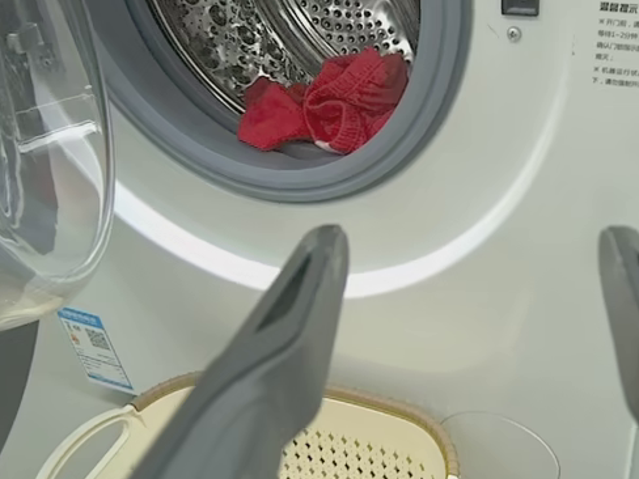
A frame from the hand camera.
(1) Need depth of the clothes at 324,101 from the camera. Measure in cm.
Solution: Depth: 54.4 cm.
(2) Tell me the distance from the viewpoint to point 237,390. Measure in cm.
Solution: That's 8.1 cm.
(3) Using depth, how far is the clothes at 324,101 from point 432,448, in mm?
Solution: Around 300 mm.
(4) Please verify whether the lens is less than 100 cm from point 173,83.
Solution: yes
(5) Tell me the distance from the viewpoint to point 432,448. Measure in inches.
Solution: It's 19.9 in away.
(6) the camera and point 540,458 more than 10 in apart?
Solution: yes
